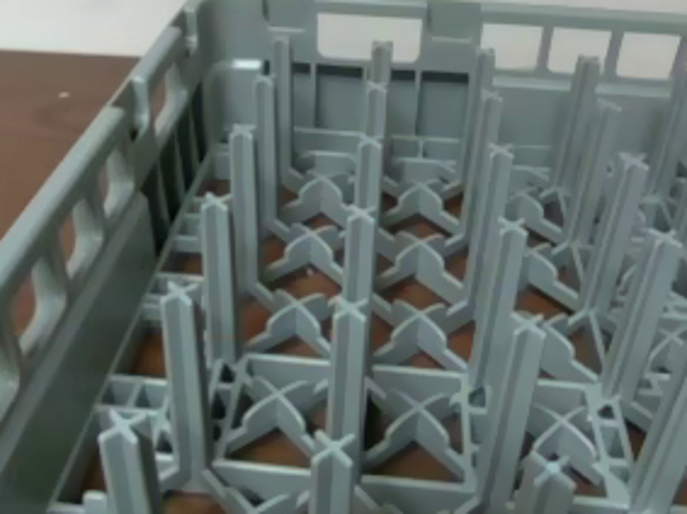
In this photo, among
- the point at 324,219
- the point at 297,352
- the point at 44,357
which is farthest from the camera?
the point at 324,219

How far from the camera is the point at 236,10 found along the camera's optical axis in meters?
0.45

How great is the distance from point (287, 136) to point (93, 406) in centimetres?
20.3

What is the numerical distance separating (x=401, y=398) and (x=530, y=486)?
119 millimetres

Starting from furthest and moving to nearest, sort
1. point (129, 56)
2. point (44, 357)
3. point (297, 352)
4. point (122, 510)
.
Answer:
1. point (129, 56)
2. point (297, 352)
3. point (44, 357)
4. point (122, 510)

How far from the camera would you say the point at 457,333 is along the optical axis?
0.36 m

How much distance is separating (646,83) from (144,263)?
0.30 m

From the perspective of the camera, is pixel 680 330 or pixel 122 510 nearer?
pixel 122 510

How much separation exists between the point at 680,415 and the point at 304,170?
0.27 metres

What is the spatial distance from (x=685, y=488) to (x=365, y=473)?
4.50 inches

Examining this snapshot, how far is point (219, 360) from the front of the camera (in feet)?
1.05

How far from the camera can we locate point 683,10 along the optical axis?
0.56m

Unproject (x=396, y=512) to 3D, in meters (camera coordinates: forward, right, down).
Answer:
(0.262, 0.017, 0.084)

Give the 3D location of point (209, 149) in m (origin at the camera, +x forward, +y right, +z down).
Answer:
(0.459, -0.078, -0.064)

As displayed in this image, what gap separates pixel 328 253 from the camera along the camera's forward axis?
0.38 meters

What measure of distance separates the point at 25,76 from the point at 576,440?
47.3 centimetres

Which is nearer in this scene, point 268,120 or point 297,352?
point 297,352

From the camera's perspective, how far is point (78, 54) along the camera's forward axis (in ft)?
2.00

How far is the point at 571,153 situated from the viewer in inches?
17.59

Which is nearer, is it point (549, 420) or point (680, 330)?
point (549, 420)

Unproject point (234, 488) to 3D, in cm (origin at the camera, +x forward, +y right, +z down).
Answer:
(27.5, -3.8, 8.0)

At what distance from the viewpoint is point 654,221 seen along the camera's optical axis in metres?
0.42

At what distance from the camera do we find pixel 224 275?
0.981 feet
